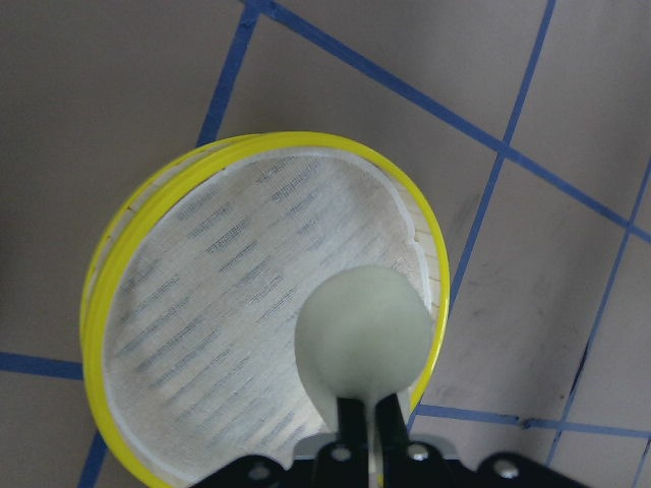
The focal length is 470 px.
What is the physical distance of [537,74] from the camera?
0.41 m

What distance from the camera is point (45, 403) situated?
26.3cm

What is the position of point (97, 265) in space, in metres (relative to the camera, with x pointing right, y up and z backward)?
(-0.121, -0.012, -0.244)

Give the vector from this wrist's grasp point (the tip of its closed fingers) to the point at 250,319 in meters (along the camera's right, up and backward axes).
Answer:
(-0.060, 0.012, -0.128)

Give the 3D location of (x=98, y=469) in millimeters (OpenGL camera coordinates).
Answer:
(-141, -137, -284)

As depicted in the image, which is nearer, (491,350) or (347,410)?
(347,410)

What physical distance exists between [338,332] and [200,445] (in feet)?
0.56

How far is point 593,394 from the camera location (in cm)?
55.8

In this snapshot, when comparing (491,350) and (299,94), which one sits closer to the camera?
(299,94)

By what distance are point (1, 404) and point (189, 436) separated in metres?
0.10

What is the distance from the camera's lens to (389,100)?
0.34 meters

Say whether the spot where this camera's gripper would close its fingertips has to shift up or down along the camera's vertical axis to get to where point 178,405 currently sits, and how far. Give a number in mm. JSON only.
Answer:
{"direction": "down", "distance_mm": 35}

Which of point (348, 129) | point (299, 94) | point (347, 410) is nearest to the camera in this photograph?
point (347, 410)

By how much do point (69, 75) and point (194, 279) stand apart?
12.4 cm

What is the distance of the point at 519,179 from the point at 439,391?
20.5 centimetres

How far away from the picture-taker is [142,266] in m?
0.25

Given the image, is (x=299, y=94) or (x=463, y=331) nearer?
(x=299, y=94)

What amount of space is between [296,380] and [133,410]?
0.331ft

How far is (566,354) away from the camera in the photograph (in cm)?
51.4

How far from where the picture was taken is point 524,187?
1.412 ft

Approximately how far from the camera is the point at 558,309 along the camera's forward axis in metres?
0.49

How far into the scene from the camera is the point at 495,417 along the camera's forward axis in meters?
0.47

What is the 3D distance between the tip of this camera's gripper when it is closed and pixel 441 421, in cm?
30.4

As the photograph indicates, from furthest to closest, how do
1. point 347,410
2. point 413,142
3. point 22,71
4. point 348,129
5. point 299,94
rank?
point 413,142
point 348,129
point 299,94
point 22,71
point 347,410

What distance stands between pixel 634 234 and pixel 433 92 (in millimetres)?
342

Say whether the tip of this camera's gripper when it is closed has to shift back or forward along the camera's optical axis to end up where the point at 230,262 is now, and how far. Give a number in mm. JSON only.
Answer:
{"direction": "forward", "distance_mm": 115}

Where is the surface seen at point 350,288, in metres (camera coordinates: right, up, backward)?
(0.008, -0.017, -0.173)
